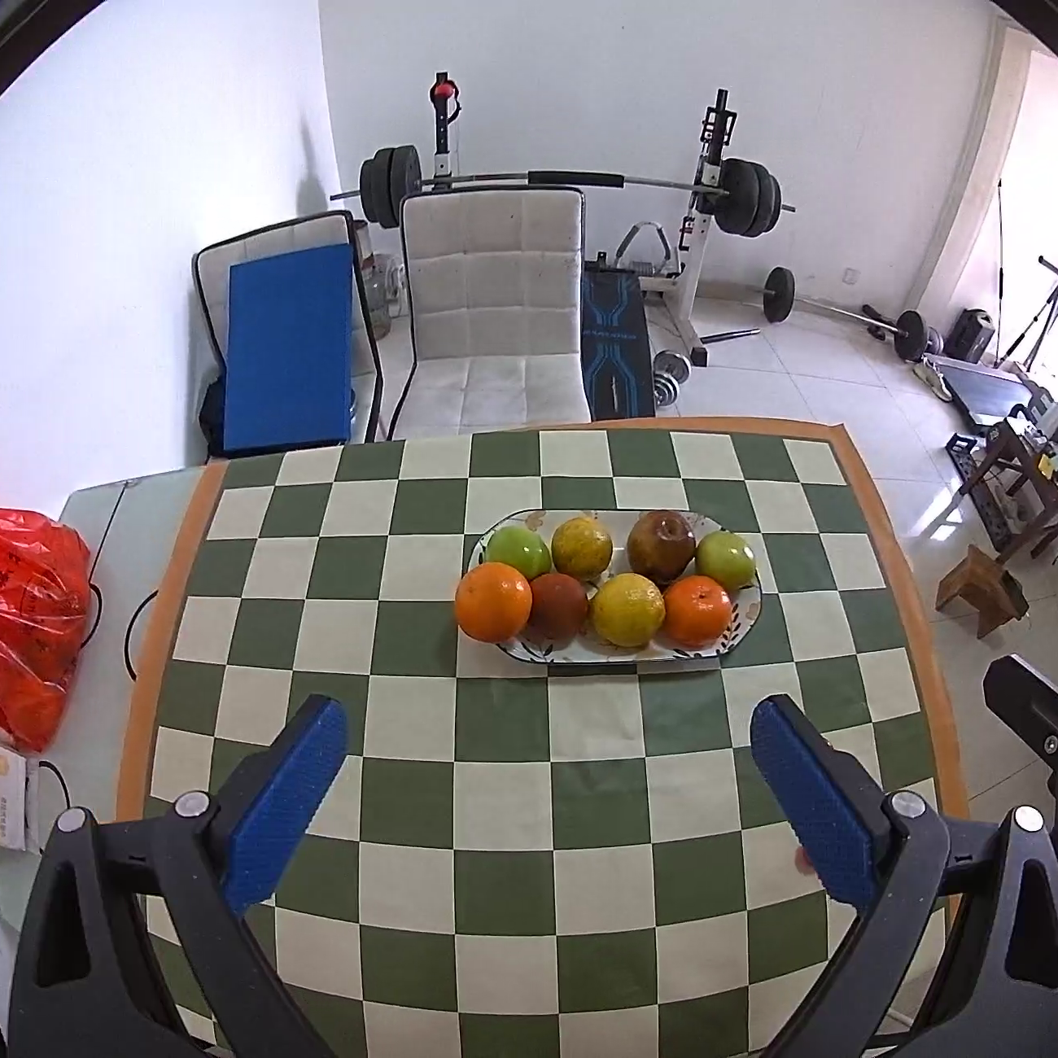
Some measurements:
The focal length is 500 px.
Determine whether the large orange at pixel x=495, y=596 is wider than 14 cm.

no

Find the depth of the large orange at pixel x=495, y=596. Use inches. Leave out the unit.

14.6

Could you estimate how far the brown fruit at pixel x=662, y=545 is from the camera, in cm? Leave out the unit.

42.2

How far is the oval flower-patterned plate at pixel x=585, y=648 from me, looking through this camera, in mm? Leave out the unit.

419

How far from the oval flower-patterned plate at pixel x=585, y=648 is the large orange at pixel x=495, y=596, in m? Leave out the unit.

0.099

